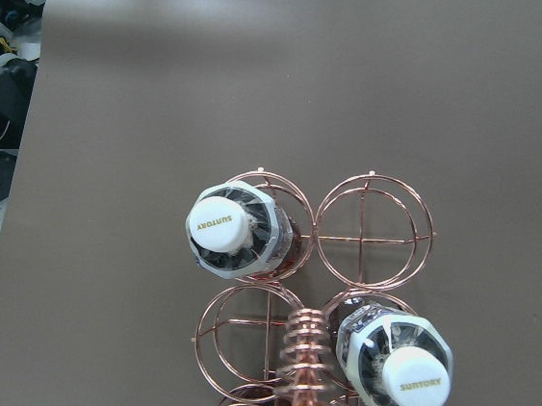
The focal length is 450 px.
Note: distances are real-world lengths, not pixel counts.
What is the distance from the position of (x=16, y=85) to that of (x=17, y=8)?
0.15 metres

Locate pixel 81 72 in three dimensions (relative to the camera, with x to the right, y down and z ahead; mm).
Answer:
(-215, -148, 505)

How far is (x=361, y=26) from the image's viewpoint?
48.1 cm

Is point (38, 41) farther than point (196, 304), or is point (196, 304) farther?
point (38, 41)

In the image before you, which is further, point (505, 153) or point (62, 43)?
point (62, 43)

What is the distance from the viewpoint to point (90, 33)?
0.51 metres

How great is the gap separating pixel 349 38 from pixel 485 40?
139mm

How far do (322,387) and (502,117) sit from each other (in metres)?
0.34

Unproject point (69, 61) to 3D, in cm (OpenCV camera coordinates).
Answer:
(-22.9, -16.2, 50.8)

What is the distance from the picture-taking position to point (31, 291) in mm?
478

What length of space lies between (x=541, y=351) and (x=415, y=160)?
0.708ft

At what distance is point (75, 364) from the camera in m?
0.46

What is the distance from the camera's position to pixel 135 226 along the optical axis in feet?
1.56

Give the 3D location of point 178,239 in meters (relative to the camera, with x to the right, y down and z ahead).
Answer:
(-0.097, 0.038, 0.470)

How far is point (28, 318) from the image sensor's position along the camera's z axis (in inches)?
18.69

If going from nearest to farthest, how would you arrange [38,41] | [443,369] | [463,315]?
[443,369] < [463,315] < [38,41]

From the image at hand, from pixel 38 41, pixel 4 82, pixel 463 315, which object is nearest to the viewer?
pixel 463 315

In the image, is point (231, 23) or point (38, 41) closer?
point (231, 23)

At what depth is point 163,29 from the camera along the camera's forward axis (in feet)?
1.65

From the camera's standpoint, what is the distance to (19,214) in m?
0.49

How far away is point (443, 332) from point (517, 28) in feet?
1.05

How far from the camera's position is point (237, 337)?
1.481 feet

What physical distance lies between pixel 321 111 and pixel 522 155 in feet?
0.67
